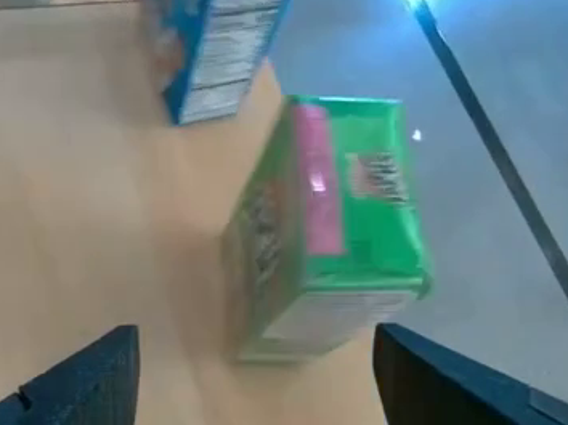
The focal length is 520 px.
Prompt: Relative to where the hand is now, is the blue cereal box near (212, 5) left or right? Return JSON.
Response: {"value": "left"}

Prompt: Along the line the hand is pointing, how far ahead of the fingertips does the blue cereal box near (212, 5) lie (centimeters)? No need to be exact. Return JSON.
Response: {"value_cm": 15}

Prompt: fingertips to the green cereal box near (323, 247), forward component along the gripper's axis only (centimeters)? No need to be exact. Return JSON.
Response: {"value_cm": 5}

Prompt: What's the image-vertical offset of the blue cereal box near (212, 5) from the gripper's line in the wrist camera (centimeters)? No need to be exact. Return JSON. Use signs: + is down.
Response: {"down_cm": -8}

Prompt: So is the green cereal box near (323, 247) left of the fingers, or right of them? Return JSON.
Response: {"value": "right"}

